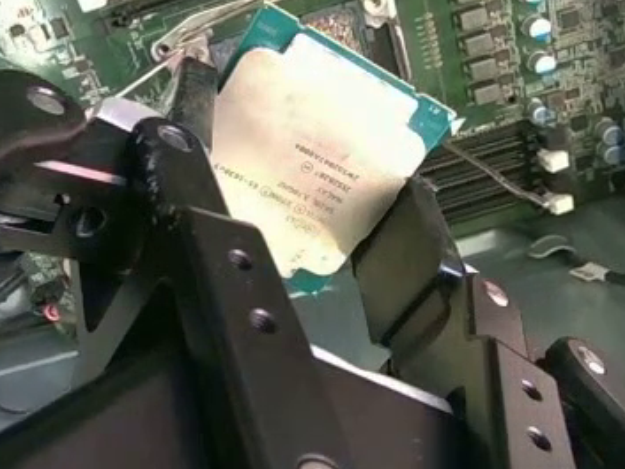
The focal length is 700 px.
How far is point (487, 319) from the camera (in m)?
0.111
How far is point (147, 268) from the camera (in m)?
0.093
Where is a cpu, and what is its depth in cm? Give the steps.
Pixel: (335, 167)
Edges: (217, 102), (390, 205)
Size in the image = sqrt((390 - 217)^2 + (205 - 102)^2) = 201 px
Real size: about 4.2 cm
Distance = focal length * real size / size in the image = 700 * 4.2 / 201 = 14.6 cm
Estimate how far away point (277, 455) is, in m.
0.062
